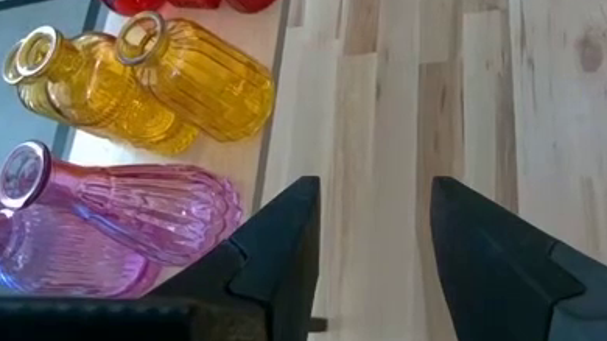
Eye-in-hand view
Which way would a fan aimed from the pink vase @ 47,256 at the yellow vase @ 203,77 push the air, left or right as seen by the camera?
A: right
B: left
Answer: A
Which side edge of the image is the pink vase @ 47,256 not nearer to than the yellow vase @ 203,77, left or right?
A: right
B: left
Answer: A
